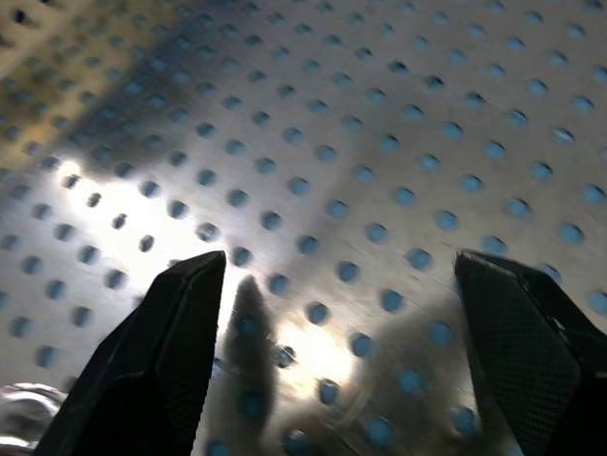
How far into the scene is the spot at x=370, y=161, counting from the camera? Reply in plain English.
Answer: That's 13.3 centimetres.
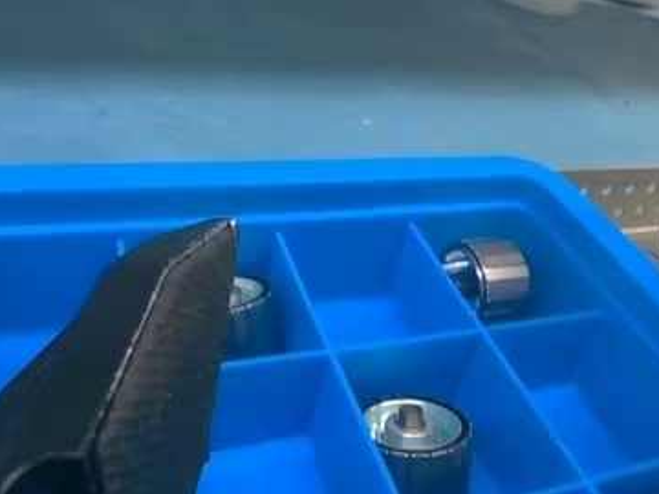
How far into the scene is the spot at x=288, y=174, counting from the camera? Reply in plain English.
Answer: That's 24.1 centimetres.
